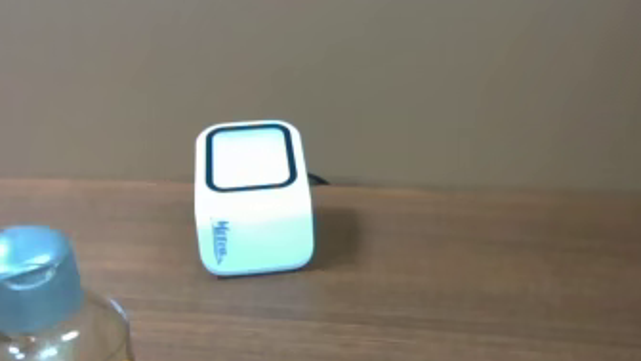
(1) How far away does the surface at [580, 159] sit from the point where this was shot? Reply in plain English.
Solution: The distance between the lens and the surface at [580, 159] is 597 mm.
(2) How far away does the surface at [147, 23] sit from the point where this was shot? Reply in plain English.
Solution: The distance between the lens and the surface at [147, 23] is 613 mm.
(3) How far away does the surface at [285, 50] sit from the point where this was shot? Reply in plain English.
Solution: The distance between the lens and the surface at [285, 50] is 601 mm.
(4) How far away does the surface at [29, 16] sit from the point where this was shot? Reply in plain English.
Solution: The distance between the lens and the surface at [29, 16] is 629 mm.
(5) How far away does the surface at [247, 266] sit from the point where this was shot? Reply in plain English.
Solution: The distance between the lens and the surface at [247, 266] is 490 mm.
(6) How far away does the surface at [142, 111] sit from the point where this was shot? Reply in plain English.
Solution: The distance between the lens and the surface at [142, 111] is 654 mm.
